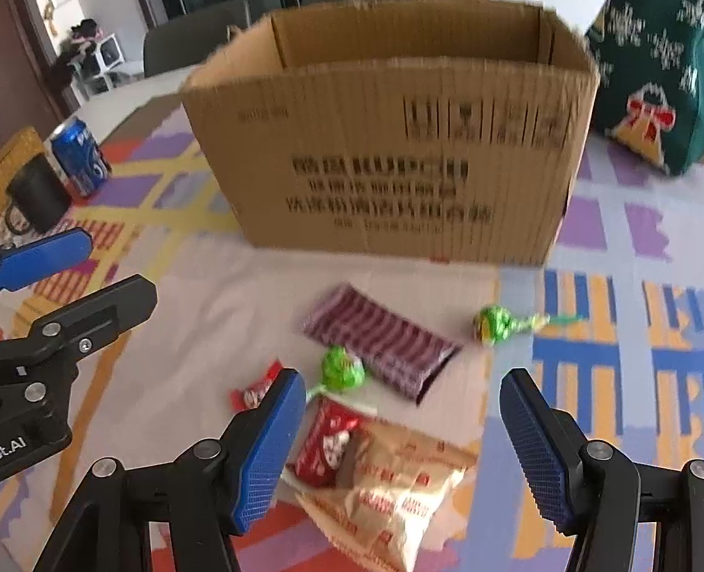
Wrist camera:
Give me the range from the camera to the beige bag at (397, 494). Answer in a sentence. The distance between the lens and the beige bag at (397, 494) is 6.2 inches.
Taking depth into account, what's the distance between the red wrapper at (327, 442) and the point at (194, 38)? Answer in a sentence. The point at (194, 38) lies at a distance from the red wrapper at (327, 442) of about 38.5 inches.
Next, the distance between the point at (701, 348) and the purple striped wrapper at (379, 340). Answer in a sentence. Going straight from the point at (701, 348) to the purple striped wrapper at (379, 340) covers 9.0 inches.
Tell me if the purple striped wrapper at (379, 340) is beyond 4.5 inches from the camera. yes
